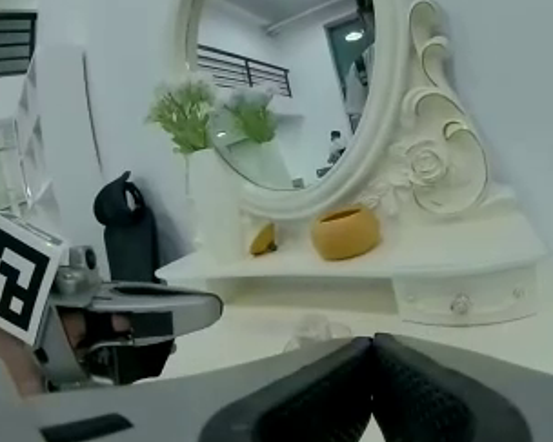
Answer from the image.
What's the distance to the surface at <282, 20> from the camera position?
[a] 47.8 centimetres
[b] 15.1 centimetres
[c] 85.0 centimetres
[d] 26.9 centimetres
[a] 47.8 centimetres
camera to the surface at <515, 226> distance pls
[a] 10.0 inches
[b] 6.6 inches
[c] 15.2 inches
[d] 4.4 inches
[a] 10.0 inches
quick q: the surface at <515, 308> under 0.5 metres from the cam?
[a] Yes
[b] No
[a] Yes
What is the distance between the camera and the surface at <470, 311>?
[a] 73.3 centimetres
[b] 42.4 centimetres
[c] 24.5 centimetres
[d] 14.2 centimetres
[c] 24.5 centimetres
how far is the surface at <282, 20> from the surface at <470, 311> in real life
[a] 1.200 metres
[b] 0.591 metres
[b] 0.591 metres
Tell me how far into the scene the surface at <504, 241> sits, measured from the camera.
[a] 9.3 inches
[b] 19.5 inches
[a] 9.3 inches
